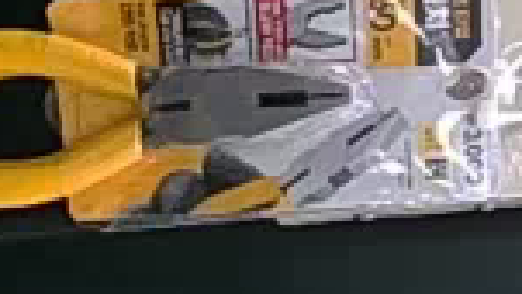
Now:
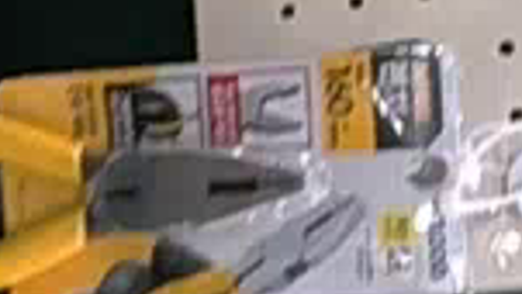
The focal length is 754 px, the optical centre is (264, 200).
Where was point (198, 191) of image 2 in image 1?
[249, 105]
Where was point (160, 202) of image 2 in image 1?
[213, 115]
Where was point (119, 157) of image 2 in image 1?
[172, 71]
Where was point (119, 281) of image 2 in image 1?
[172, 191]
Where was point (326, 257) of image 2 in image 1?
[368, 167]
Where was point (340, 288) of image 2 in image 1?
[380, 196]
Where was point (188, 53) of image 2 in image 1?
out of view
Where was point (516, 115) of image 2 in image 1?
out of view
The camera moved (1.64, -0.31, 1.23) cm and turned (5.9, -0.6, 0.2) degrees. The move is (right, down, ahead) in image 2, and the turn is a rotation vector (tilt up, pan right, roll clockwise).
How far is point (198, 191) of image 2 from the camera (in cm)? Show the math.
Same point in image 1: (249, 105)
Lens distortion: small
Without the rotation = (249, 105) rotated by (-5.9, 0.6, -0.2) degrees = (257, 183)
Shift in x = 257 - 198 = 59 px
Pixels from centre = 257 - 264 = -7 px
Depth = (focal length · move right - pixels from centre · move ahead) / shift = (754 · 1.64 - (-7) · 1.23) / 59 = (1236.56 - (-8.61)) / 59 = 1245.17 / 59 = 21.1 cm
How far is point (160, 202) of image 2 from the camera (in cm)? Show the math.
Same point in image 1: (213, 115)
Lens distortion: small
Without the rotation = (213, 115) rotated by (-5.9, 0.6, -0.2) degrees = (221, 193)
Shift in x = 221 - 160 = 61 px
Pixels from centre = 221 - 264 = -43 px
Depth = (focal length · move right - pixels from centre · move ahead) / shift = (754 · 1.64 - (-43) · 1.23) / 61 = (1236.56 - (-52.89)) / 61 = 1289.45 / 61 = 21.1 cm
